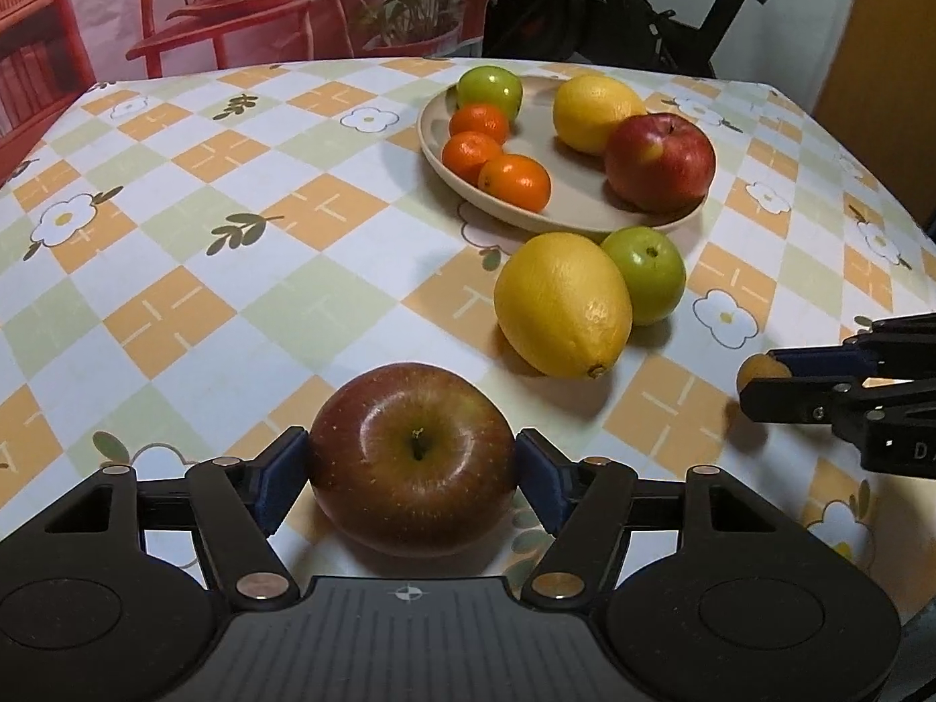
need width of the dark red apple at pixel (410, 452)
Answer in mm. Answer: approximately 58 mm
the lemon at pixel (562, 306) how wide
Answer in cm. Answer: approximately 5.9 cm
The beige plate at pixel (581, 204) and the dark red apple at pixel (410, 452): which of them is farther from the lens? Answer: the beige plate
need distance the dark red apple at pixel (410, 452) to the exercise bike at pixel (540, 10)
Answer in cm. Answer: approximately 141.4 cm
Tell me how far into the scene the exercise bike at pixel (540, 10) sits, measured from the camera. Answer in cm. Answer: approximately 116.8 cm
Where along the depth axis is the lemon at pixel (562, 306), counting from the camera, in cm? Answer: approximately 18.3 cm
